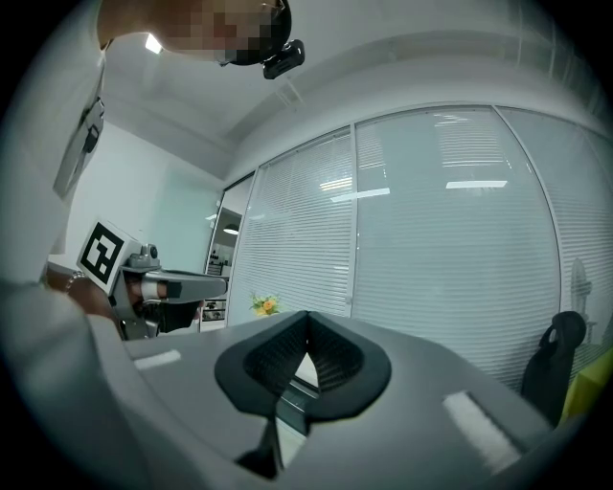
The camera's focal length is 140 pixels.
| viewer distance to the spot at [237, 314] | 109.2 centimeters |
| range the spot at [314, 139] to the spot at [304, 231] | 86.0 centimeters |
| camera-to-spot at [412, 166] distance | 62.6 centimeters |
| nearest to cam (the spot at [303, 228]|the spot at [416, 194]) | the spot at [416, 194] |
